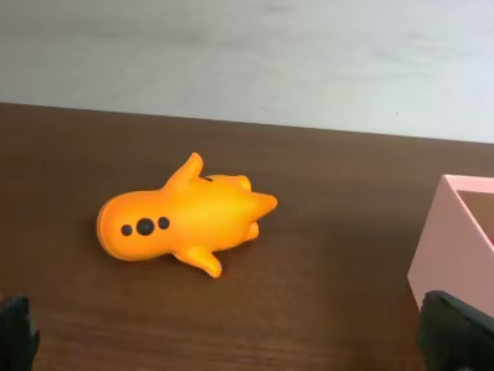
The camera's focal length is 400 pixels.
does the orange toy located at <189, 220> fall within 4in of gripper tips
Return a boolean.
false

